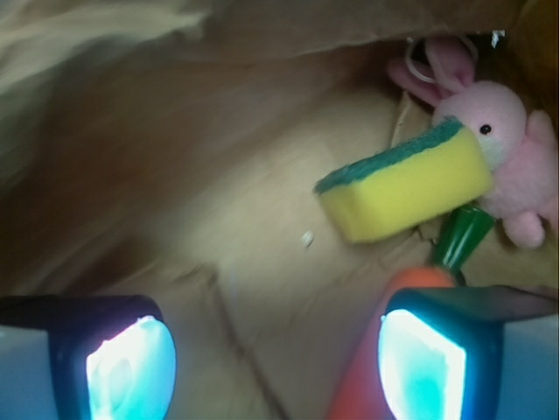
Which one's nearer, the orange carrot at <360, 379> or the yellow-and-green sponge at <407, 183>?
That's the yellow-and-green sponge.
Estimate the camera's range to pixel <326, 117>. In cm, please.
Close to 14.5 cm.
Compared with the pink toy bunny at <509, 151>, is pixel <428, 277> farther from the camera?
yes
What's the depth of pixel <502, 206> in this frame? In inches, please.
Roughly 4.8 in.
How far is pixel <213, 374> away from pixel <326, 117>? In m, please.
approx 0.134 m
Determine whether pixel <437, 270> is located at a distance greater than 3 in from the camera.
yes
